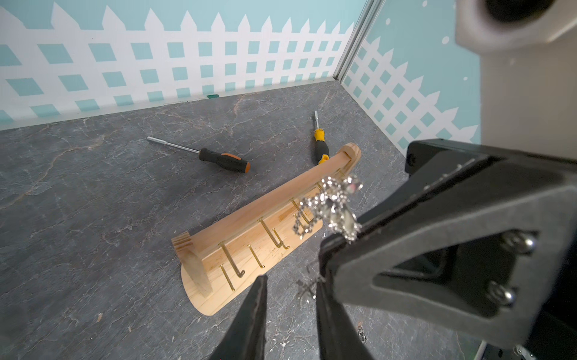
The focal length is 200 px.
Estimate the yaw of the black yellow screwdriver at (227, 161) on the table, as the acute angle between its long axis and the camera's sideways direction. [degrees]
11
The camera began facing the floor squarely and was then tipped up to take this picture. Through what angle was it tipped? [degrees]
36
